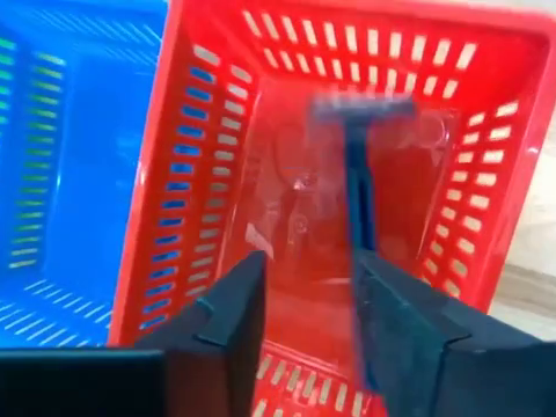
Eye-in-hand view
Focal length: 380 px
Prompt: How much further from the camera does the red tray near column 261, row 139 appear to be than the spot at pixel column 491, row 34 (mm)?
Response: Approximately 75 mm.

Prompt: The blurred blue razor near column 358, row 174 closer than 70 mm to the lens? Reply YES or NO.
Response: NO.

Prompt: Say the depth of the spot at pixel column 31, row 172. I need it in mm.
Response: Approximately 199 mm.

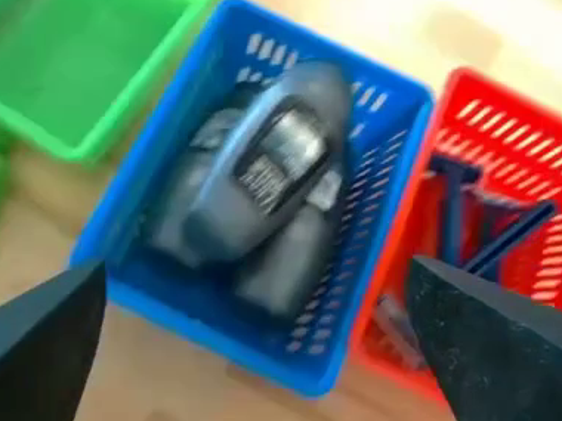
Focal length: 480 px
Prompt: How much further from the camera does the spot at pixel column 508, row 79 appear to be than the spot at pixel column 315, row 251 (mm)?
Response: Approximately 120 mm.

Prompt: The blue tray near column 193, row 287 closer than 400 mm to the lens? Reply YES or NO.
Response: YES.

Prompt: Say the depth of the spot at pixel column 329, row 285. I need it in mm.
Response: Approximately 218 mm.

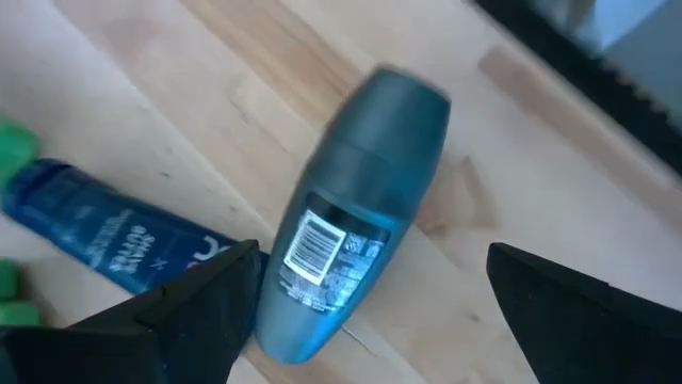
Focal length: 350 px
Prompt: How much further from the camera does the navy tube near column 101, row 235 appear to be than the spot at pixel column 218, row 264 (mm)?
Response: Approximately 51 mm.

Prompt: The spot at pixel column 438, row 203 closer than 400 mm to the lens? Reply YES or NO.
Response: YES.

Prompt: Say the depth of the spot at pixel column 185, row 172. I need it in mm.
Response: Approximately 172 mm.

